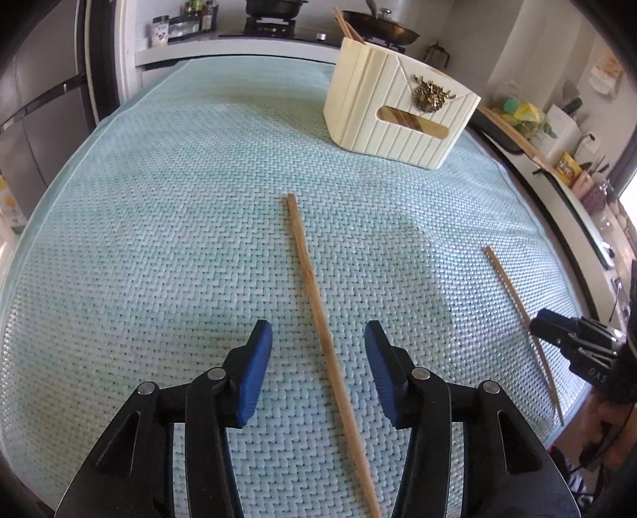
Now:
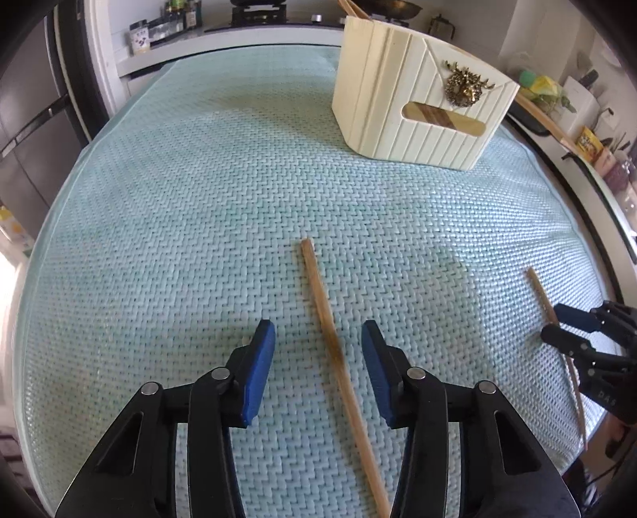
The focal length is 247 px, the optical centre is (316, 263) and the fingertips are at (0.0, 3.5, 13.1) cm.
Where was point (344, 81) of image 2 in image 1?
[335, 88]
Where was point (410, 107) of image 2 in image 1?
[385, 111]
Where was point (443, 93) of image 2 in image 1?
[411, 101]
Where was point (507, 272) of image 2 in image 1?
[463, 246]
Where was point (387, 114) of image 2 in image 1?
[365, 115]
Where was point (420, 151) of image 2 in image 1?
[391, 147]
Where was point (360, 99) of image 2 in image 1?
[345, 103]
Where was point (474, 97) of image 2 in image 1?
[437, 104]
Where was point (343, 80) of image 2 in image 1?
[334, 88]
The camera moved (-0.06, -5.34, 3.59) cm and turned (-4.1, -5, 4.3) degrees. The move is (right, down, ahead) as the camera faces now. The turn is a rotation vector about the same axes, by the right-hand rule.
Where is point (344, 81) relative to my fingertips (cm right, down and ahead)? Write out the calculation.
In image 1: (335, 88)
Lens distortion: too large to triangulate
Estimated depth ≈ 19.5 cm
Right of the camera ≈ 2.8 cm
Down from the camera ≈ -18.2 cm
From the fingertips = (right, down, depth) − fingertips = (2.8, -18.2, 19.5) − (0.0, 3.5, 13.1) = (2.8, -21.7, 6.4) cm
Between the fingers? no
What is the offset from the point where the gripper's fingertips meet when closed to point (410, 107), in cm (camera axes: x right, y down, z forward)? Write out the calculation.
In image 1: (385, 111)
Lens distortion: too large to triangulate
Estimated depth ≈ 16.3 cm
Right of the camera ≈ 7.8 cm
Down from the camera ≈ -12.9 cm
From the fingertips = (right, down, depth) − fingertips = (7.8, -12.9, 16.3) − (0.0, 3.5, 13.1) = (7.8, -16.4, 3.2) cm
Between the fingers? no
